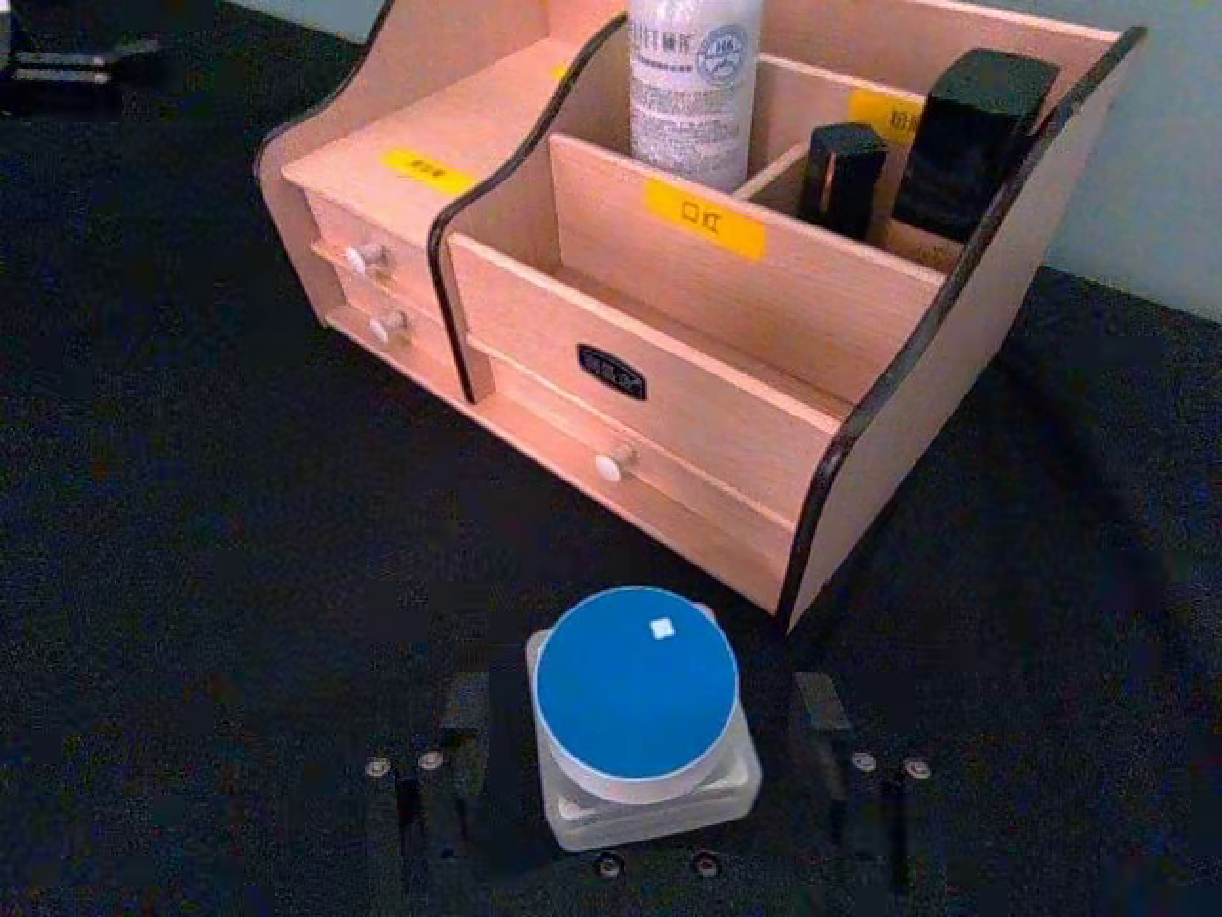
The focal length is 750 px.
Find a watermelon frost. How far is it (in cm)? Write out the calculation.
Position in the image: (634, 713)
Edges: (607, 589), (662, 835)
Apparent span = √((662 − 607)² + (835 − 589)²) = 252 px
True span ≈ 7.0 cm
Distance = focal length × true span / apparent span = 750 × 7.0 / 252 = 20.8 cm
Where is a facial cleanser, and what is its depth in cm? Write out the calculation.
Position in the image: (692, 81)
Edges: (631, 95), (753, 95)
Apparent span = 753 − 631 = 122 px
True span ≈ 4.2 cm
Distance = focal length × true span / apparent span = 750 × 4.2 / 122 = 25.8 cm
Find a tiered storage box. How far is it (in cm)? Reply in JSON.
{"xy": [688, 316], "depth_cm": 29.8}
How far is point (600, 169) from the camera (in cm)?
27.9
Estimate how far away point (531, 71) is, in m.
0.379
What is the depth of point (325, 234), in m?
0.348
